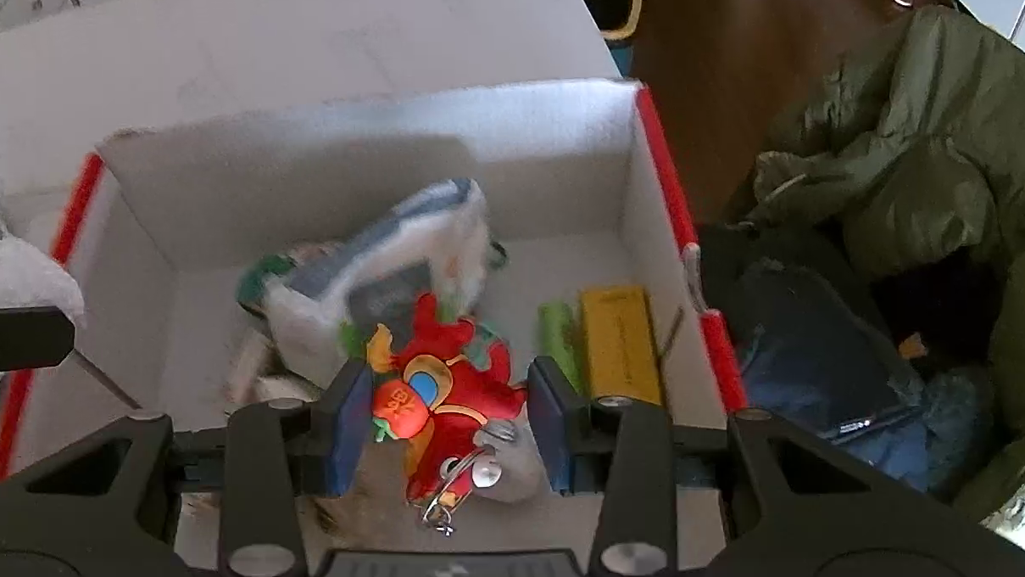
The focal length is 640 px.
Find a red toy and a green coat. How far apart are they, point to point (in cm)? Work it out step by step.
Red toy: at (434, 400), depth ≈ 13.9 cm
Green coat: at (938, 141), depth ≈ 45.8 cm
Difference in the image plane ≈ 47.3 cm
Depth difference = 45.8 − 13.9 = 31.9 cm
Distance = √(difference in the image plane² + depth difference²) = √(47.3² + 31.9²) = 57.1 cm
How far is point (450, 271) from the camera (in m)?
0.278
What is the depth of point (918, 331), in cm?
56.3
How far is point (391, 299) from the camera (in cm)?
26.3
